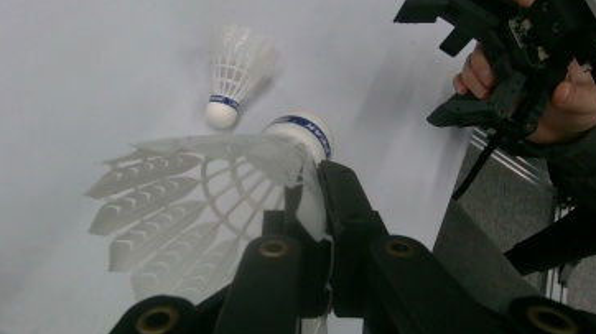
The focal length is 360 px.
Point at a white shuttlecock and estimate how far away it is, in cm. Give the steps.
Location: (246, 53)
Opposite edges: (207, 106), (255, 33)
Span in pixels = √((255 - 207)² + (106 - 33)²) = 87 px
Physical span ≈ 7.1 cm
Depth = focal length × physical span / span in pixels = 360 × 7.1 / 87 = 29.4 cm
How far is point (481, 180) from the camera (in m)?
1.32
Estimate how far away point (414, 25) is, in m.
0.43
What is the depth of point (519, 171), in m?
1.39
